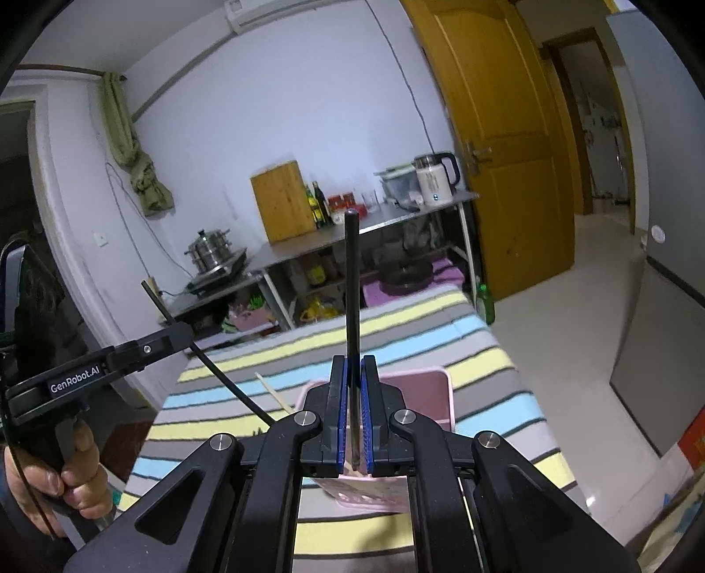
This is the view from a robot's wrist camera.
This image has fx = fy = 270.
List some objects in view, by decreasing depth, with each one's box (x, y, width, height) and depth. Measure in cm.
wooden cutting board: [251, 160, 65, 82], 147.1 cm
black frying pan: [379, 260, 74, 36], 138.0 cm
green bottle: [476, 283, 19, 43], 136.6 cm
clear plastic container: [375, 164, 46, 42], 134.3 cm
pink plastic basket: [230, 305, 44, 27], 133.1 cm
stainless steel pot: [184, 229, 49, 45], 132.1 cm
white electric kettle: [413, 152, 47, 53], 112.6 cm
striped tablecloth: [119, 285, 466, 288], 49.2 cm
pink plastic basket: [296, 368, 159, 145], 24.2 cm

